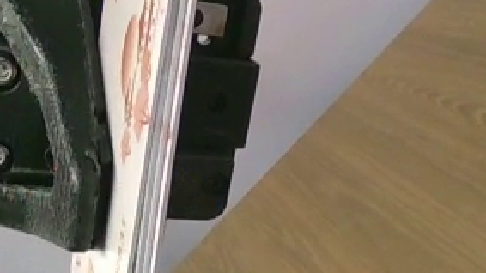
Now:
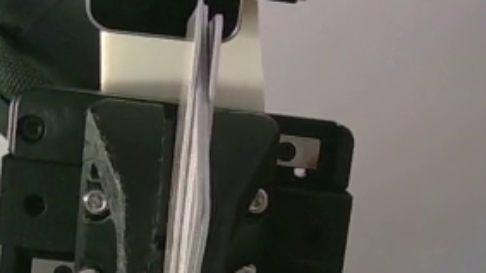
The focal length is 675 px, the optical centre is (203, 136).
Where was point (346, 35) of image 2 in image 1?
out of view
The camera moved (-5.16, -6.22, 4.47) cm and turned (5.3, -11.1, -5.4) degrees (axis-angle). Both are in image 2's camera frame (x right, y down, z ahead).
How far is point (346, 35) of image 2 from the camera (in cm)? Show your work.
Same point in image 1: out of view, so can't triangulate
Estimated depth ≈ 73.6 cm
